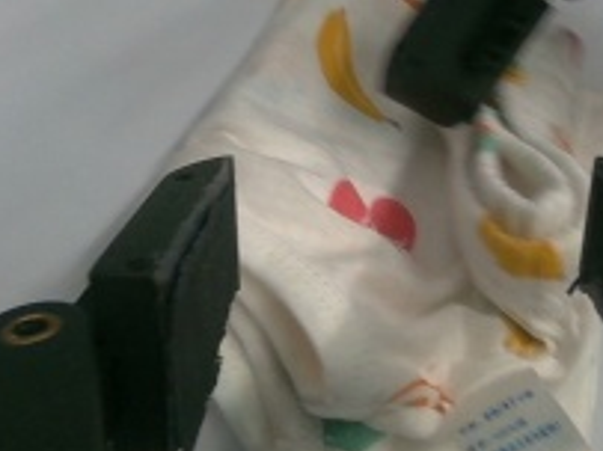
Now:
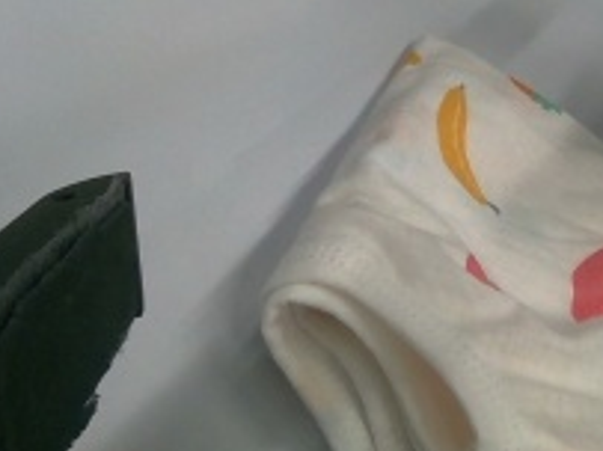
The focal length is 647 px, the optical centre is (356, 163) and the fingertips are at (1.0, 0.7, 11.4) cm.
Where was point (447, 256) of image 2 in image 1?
[304, 187]
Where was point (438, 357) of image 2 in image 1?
[284, 288]
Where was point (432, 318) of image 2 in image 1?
[282, 250]
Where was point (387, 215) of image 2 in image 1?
[246, 148]
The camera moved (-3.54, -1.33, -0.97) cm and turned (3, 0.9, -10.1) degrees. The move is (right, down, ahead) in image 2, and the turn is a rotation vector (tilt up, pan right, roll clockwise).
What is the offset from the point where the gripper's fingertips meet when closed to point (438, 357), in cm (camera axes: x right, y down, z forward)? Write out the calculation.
Same point in image 1: (284, 288)
Lens distortion: small
Corrected for the turn = (284, 288) rotated by (-3, -0.9, 10.1) degrees = (249, 308)
Disparity in x = 249 - 438 = -189 px
Pixels from centre = 249 - 356 = -107 px
Depth = (focal length * move right - pixels from centre * move ahead) / disparity = (647 * (-3.54) - (-107) * (-0.97)) / (-189) = (-2290.38 - 103.79) / (-189) = -2394.17 / (-189) = 12.7 cm
Right of the camera = (x - centre x) * depth / focal length = (438 - 356) * 12.7 / 647 = 1.6 cm
Down from the camera = (y - centre y) * depth / focal length = (357 - 163) * 12.7 / 647 = 3.8 cm
From the fingertips = (right, down, depth) - fingertips = (1.6, 3.8, 12.7) - (1.0, 0.7, 11.4) = (0.6, 3.1, 1.3) cm
Between the fingers? no
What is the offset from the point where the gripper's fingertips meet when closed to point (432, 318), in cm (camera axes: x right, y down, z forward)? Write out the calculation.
Same point in image 1: (282, 250)
Lens distortion: small
Corrected for the turn = (282, 250) rotated by (-3, -0.9, 10.1) degrees = (254, 269)
Disparity in x = 254 - 432 = -178 px
Pixels from centre = 254 - 356 = -102 px
Depth = (focal length * move right - pixels from centre * move ahead) / disparity = (647 * (-3.54) - (-102) * (-0.97)) / (-178) = (-2290.38 - 98.94) / (-178) = -2389.32 / (-178) = 13.4 cm
Right of the camera = (x - centre x) * depth / focal length = (432 - 356) * 13.4 / 647 = 1.6 cm
Down from the camera = (y - centre y) * depth / focal length = (318 - 163) * 13.4 / 647 = 3.2 cm
From the fingertips = (right, down, depth) - fingertips = (1.6, 3.2, 13.4) - (1.0, 0.7, 11.4) = (0.6, 2.5, 2.0) cm
Between the fingers? no
